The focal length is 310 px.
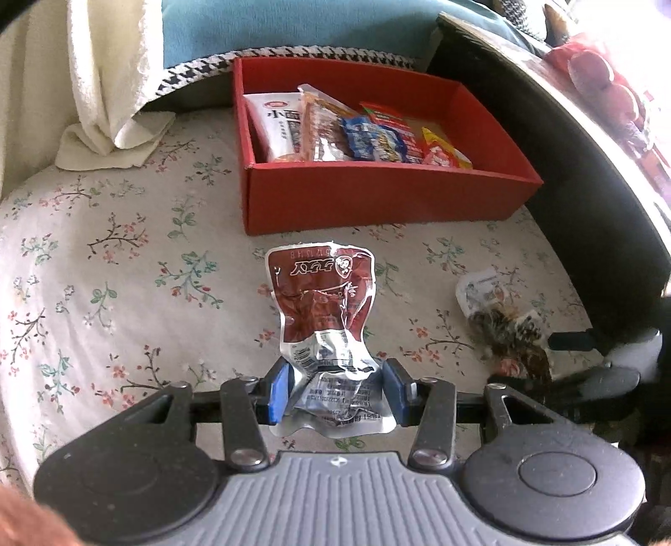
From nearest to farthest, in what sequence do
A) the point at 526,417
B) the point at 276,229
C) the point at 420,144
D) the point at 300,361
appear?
1. the point at 526,417
2. the point at 300,361
3. the point at 276,229
4. the point at 420,144

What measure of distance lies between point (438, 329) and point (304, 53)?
11.78 inches

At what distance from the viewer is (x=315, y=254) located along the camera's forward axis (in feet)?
0.524

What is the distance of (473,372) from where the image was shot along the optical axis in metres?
0.225

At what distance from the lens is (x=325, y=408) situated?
13.1 centimetres

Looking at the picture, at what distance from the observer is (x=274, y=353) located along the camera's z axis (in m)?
0.193

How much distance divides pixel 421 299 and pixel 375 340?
5.3 cm

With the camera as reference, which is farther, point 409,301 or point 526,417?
point 409,301

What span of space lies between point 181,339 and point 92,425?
0.289ft

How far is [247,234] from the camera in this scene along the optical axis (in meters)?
0.221

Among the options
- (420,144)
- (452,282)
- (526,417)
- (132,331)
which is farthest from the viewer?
(420,144)

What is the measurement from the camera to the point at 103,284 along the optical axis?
176 millimetres

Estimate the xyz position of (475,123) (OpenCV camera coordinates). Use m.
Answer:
(0.164, -0.201, 0.310)

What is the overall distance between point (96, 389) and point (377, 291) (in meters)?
0.210

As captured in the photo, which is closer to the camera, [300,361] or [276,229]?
[300,361]

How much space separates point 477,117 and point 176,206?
1.109 ft

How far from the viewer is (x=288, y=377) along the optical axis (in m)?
0.129

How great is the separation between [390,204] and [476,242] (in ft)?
0.352

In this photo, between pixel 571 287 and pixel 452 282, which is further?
pixel 571 287

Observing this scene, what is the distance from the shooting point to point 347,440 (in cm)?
17.9

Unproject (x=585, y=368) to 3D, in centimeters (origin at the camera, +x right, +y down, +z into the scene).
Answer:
(28.4, 8.8, 26.7)

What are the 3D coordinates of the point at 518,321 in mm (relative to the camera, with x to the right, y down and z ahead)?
(156, 26, 239)

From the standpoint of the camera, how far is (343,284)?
157mm
